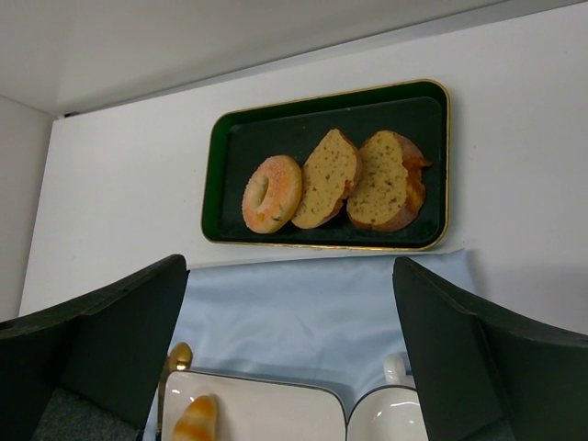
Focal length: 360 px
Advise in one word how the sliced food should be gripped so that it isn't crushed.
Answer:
Gently
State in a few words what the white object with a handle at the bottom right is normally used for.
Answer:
holding drinks
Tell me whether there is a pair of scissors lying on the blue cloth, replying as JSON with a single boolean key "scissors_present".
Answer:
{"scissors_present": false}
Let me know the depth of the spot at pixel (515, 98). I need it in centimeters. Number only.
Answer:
35.3
